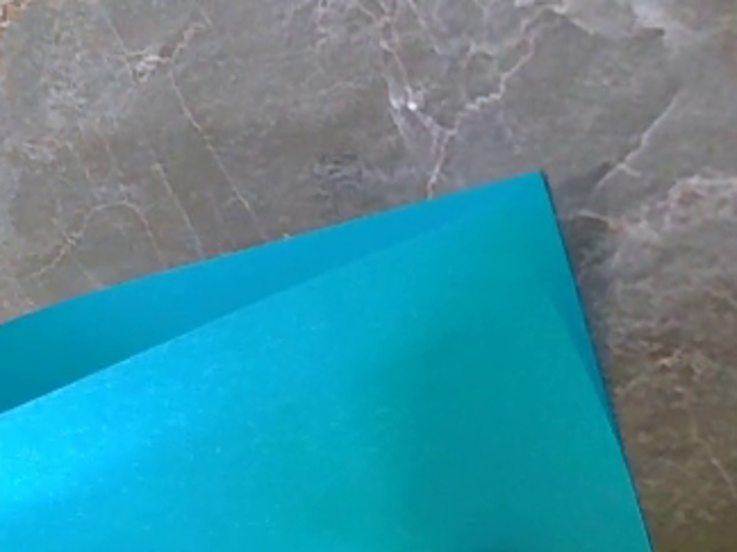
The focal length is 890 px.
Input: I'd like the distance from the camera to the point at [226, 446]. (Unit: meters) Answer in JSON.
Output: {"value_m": 0.092}
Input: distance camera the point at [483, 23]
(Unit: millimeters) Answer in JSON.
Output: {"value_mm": 75}
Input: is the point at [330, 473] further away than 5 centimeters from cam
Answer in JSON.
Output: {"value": true}
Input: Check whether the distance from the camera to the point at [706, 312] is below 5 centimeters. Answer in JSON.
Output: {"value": false}
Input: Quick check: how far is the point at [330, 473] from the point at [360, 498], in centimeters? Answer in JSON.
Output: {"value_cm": 0.4}
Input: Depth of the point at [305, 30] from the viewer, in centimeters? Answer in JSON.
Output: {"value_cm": 8.8}
